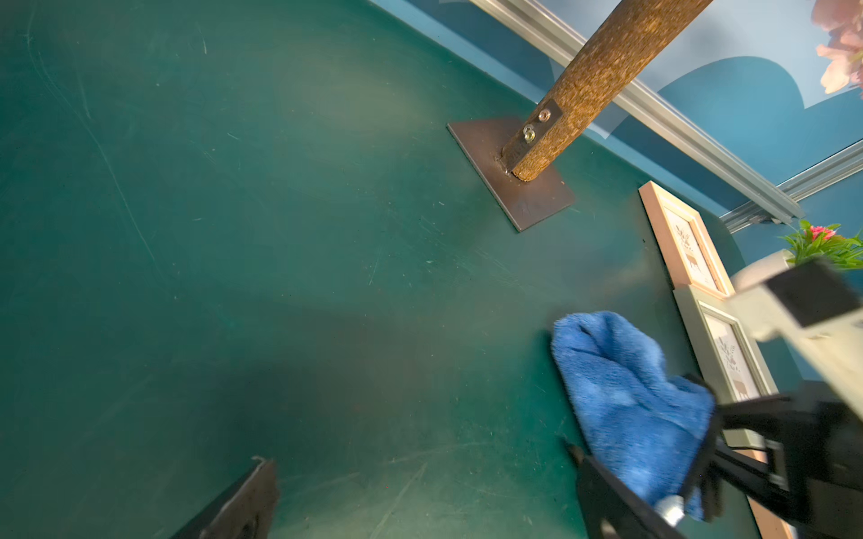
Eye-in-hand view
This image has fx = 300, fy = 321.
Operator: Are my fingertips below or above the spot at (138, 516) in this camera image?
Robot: above
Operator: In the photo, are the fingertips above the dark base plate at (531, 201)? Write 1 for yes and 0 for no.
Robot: 0
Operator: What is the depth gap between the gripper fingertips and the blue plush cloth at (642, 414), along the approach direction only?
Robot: 9.0 cm
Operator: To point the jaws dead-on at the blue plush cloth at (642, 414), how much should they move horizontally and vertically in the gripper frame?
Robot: right 15.4 cm; down 9.0 cm
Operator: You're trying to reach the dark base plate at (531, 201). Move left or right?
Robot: right
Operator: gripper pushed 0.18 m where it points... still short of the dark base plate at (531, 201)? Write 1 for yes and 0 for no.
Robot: 1
